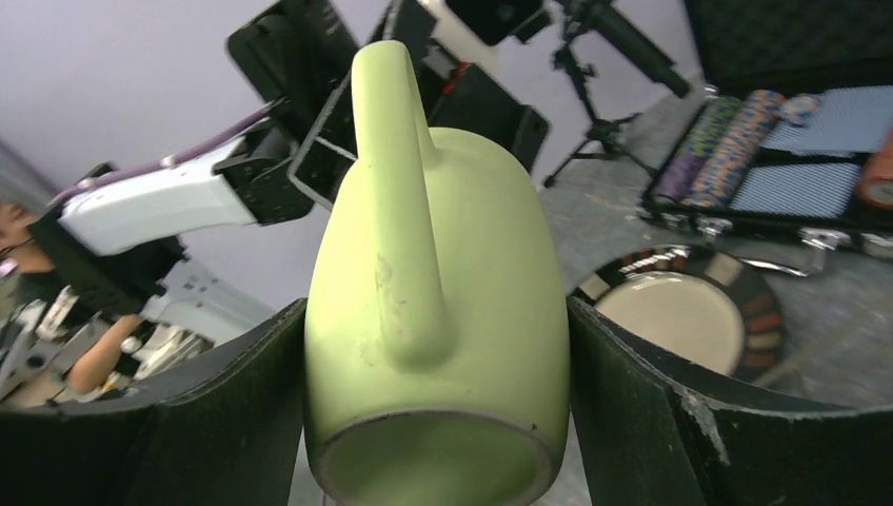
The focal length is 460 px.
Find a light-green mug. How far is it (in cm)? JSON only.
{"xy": [438, 348], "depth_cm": 9.0}
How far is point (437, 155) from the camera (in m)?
0.124
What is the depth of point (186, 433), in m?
0.072
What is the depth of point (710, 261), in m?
0.463
